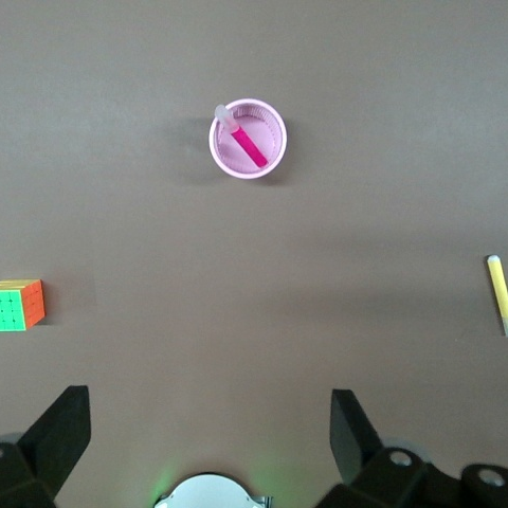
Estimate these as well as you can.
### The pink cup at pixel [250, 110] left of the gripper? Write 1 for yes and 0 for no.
0

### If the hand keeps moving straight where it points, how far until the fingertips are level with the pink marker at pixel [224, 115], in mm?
310 millimeters from the fingertips.

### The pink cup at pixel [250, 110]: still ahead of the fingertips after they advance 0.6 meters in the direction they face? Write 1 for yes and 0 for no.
0

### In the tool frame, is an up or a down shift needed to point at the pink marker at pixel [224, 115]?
Move the gripper up.

